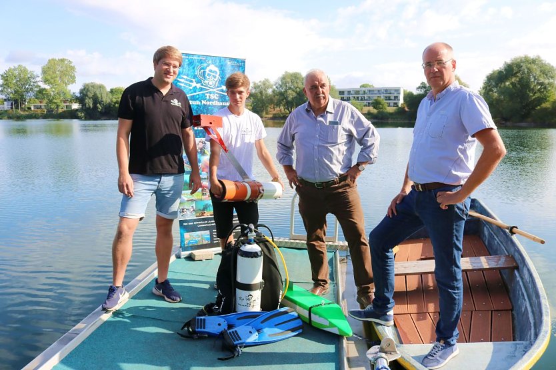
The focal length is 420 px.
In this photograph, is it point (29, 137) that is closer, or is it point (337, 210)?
point (337, 210)

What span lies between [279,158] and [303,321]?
1448 millimetres

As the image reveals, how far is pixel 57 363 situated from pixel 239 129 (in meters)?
2.12

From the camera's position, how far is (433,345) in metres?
2.62

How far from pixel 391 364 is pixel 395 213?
1.09 meters

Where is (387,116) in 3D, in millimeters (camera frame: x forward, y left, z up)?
(60562, -15804, 9956)

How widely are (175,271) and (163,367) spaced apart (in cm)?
182

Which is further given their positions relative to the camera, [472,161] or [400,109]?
[400,109]

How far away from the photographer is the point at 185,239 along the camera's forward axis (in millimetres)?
4797

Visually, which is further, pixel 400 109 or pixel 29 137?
pixel 400 109

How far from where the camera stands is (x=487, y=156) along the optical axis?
2.25 m

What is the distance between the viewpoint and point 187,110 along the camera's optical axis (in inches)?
136

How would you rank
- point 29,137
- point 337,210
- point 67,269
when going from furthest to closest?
point 29,137 → point 67,269 → point 337,210

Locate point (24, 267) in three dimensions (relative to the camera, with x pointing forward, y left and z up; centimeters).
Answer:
(595, 361, -118)

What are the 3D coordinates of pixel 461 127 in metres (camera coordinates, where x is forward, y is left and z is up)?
(2.40, -1.06, 0.33)

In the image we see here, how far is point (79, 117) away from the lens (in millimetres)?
70062

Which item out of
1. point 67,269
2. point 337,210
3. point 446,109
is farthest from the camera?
point 67,269

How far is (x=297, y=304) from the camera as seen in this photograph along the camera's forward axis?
322 cm

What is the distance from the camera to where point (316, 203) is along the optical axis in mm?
3570

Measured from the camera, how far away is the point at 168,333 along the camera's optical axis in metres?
2.98

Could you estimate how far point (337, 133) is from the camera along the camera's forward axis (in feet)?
11.2

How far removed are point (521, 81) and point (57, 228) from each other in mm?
50603

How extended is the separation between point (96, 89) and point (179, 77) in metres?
71.6
